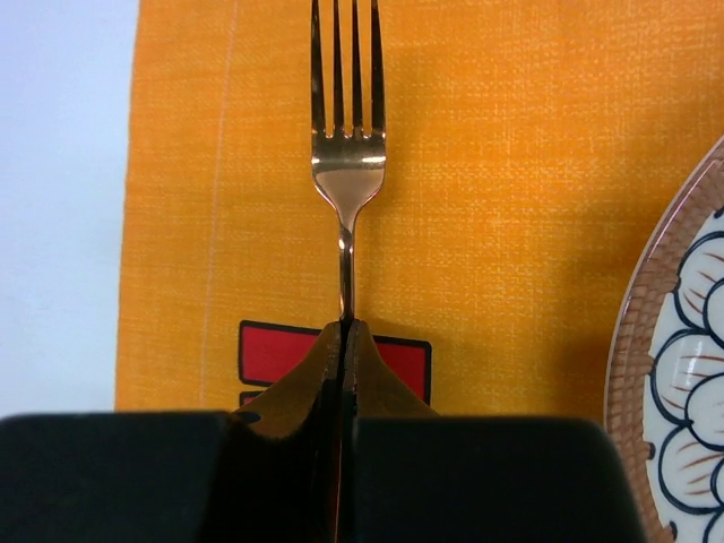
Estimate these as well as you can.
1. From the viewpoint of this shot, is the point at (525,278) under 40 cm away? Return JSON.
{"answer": true}
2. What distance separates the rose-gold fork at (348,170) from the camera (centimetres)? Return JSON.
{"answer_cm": 14.1}
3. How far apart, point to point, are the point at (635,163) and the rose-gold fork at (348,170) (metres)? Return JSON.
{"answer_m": 0.087}
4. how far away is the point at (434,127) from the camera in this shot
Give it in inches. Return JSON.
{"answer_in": 6.0}
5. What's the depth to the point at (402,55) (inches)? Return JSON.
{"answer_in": 6.1}
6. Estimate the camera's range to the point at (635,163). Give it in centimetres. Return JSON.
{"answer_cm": 13.3}
